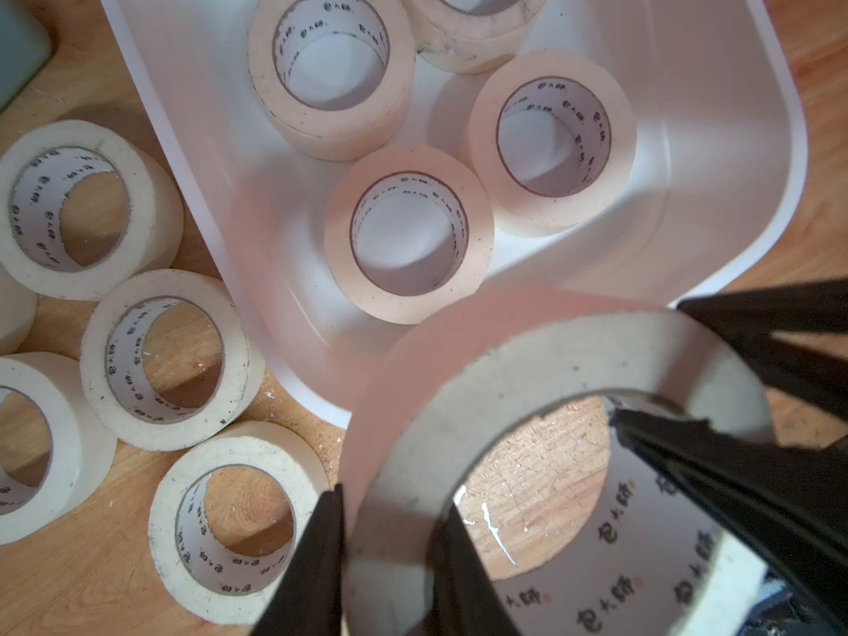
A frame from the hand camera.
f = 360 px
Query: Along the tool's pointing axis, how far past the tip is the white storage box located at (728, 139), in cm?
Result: 17.6cm along the approach axis.
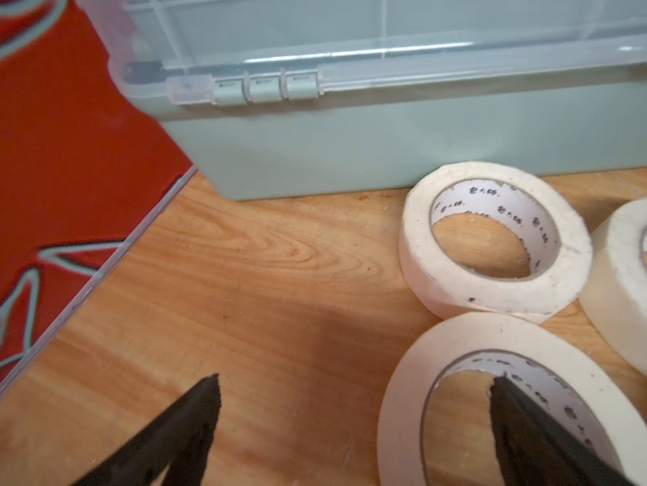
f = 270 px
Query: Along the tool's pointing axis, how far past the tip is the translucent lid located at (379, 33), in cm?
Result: 10.4cm along the approach axis.
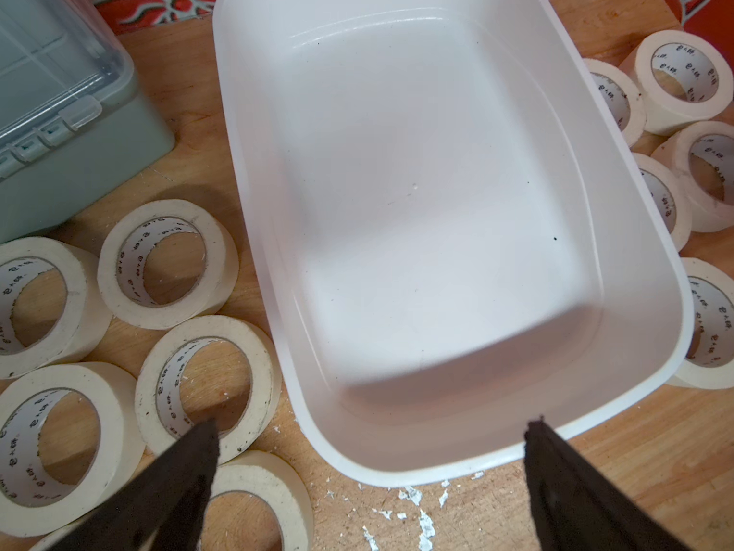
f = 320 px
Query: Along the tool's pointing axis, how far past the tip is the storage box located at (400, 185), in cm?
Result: 29.4cm along the approach axis.
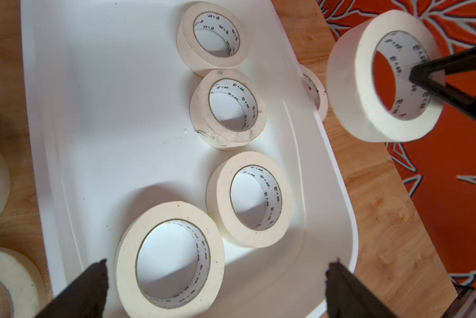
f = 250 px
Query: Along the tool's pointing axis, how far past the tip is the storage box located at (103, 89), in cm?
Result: 25.8cm along the approach axis.
